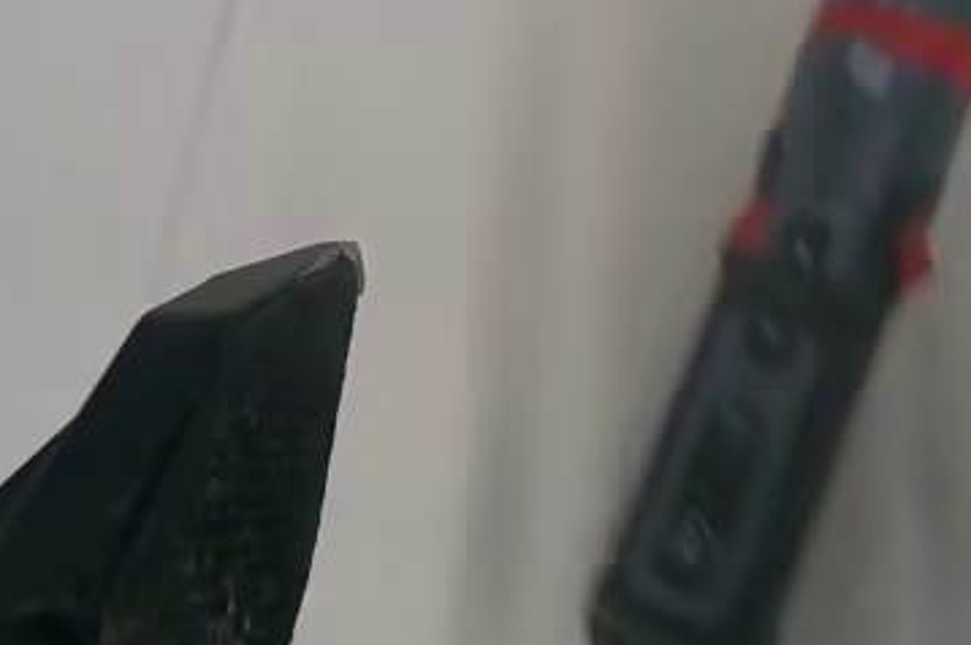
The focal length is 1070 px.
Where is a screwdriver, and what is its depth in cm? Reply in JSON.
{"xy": [831, 234], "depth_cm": 17.7}
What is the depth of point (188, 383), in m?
0.068
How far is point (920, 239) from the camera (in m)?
0.181
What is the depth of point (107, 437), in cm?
6.4
